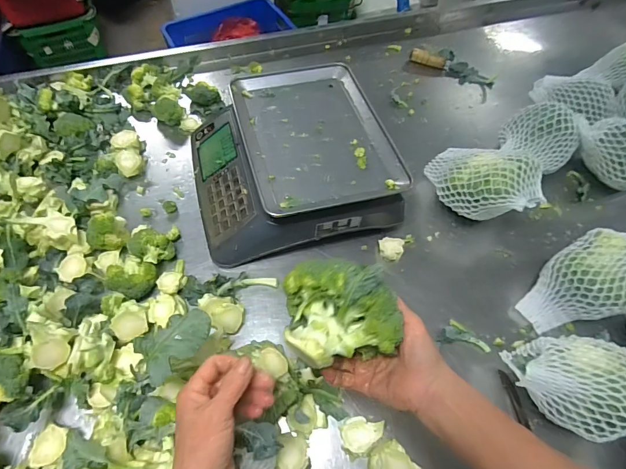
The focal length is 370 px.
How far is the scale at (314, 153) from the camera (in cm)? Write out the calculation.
Opposite edges: (196, 197), (396, 147)
Actual size: about 37.0 cm
Size in pixels = sqrt((396 - 196)^2 + (197 - 147)^2) = 206 px
Depth = focal length * actual size / size in pixels = 370 * 37.0 / 206 = 66.5 cm
